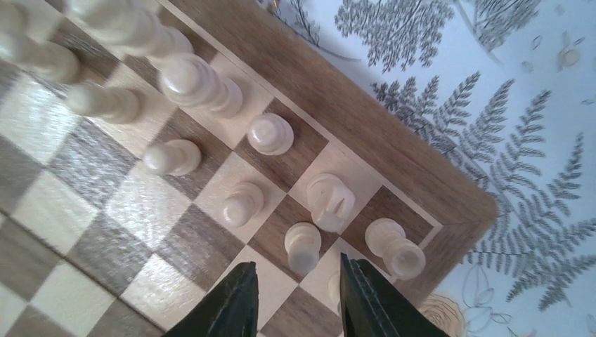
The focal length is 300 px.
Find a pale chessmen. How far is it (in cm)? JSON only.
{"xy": [46, 59], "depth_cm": 11.5}
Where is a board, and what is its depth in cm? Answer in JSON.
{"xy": [119, 249], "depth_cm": 13.8}
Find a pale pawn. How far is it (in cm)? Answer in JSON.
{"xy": [170, 158], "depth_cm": 11.0}
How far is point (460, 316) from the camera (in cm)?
16.7
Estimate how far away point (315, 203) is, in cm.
11.1
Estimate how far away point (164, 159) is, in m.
0.11
